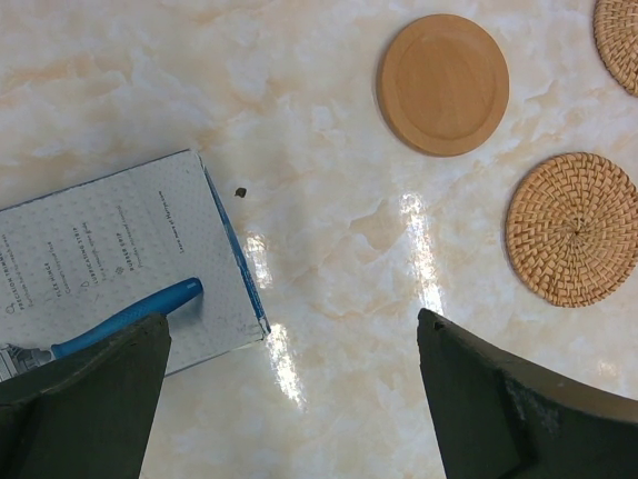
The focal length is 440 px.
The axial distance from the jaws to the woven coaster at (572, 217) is 14.1cm.
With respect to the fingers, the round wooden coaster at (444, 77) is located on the right.
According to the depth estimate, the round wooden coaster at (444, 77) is 28.0cm from the camera.
